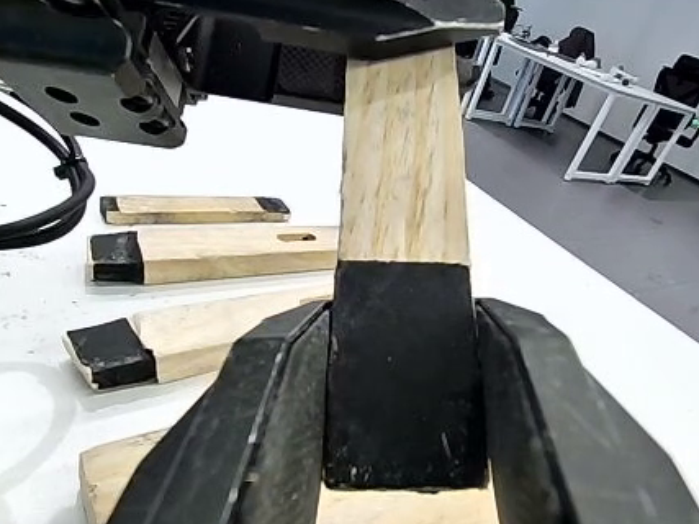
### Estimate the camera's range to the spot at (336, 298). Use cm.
roughly 9.4 centimeters

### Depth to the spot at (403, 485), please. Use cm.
roughly 7.9 centimeters

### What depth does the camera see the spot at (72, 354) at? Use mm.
roughly 236 millimeters

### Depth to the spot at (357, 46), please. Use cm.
roughly 11.4 centimeters

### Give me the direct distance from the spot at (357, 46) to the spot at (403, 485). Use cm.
roughly 9.2 centimeters

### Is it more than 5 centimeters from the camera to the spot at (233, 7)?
yes

